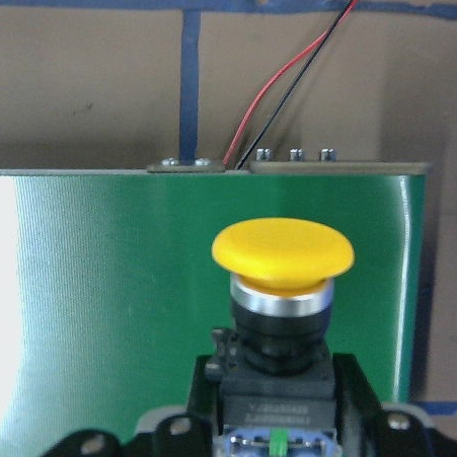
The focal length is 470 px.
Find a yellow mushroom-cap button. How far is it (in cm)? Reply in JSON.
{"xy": [280, 253], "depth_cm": 13.9}
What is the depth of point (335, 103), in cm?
26.8
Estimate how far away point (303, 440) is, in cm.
13.5
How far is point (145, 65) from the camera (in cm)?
26.1
